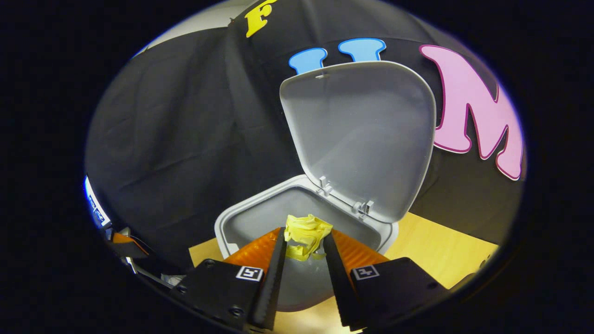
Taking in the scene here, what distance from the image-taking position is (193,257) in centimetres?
38.7

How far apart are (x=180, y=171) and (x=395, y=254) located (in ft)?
3.719

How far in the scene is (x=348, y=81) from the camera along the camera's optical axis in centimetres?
11.8

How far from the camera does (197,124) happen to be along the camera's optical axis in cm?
58.3

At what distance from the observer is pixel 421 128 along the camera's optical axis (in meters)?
0.091

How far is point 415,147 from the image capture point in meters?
0.106

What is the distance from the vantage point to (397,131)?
114 millimetres

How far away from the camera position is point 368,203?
0.620 ft

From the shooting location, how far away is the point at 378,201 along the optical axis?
0.586ft

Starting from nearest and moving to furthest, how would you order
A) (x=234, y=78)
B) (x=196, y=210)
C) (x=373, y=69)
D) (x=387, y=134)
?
(x=373, y=69) → (x=387, y=134) → (x=234, y=78) → (x=196, y=210)

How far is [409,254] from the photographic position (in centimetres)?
30.4

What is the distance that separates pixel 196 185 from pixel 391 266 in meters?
0.990

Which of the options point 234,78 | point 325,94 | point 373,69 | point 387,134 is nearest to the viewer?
point 373,69

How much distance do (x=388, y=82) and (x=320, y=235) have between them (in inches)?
6.79

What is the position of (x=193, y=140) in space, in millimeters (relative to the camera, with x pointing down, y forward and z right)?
(-194, 639, -583)

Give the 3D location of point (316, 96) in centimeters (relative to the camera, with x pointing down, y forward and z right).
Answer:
(-10.9, 16.4, 2.1)

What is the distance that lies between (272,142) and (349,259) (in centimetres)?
57.8

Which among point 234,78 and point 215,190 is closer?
point 234,78

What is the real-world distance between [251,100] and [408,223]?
2.869 ft

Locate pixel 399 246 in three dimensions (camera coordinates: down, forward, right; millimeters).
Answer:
(284, 348, 333)

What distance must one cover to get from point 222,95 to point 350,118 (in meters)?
0.608

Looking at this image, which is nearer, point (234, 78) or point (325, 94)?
point (325, 94)

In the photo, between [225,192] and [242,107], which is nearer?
[242,107]
